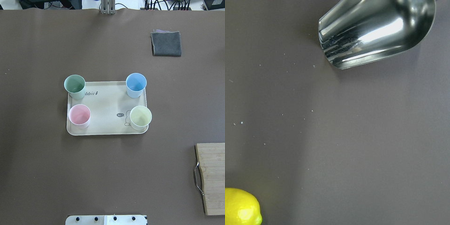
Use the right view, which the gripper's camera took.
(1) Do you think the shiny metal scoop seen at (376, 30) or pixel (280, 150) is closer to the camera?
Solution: Going with the shiny metal scoop seen at (376, 30).
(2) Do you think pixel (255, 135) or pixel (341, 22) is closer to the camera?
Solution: Going with pixel (341, 22).
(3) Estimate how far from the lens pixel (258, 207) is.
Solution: Maybe 12 in.
